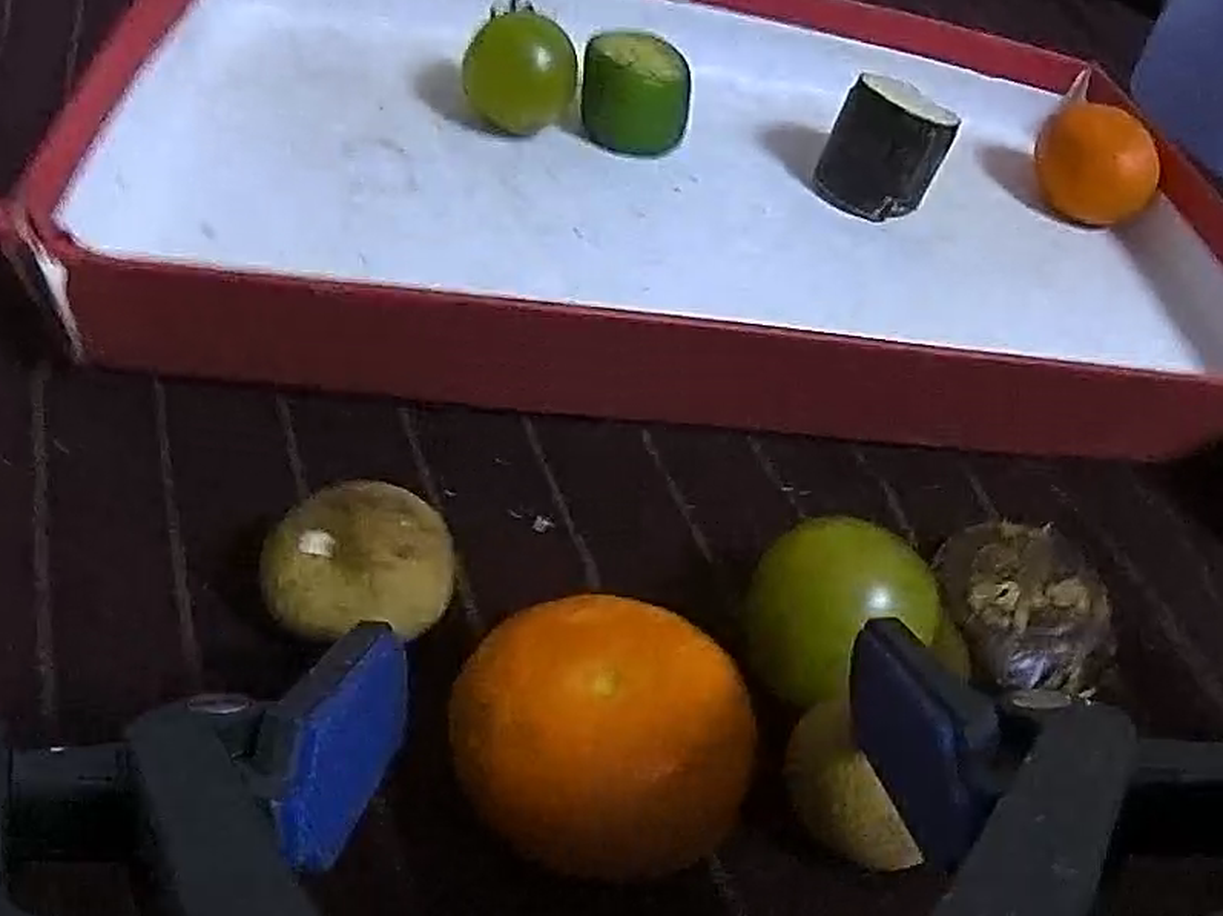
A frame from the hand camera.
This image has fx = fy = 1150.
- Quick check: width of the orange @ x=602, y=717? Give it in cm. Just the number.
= 4.2
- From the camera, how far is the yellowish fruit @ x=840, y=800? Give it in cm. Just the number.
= 15.5
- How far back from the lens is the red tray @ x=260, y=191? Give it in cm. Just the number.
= 26.9
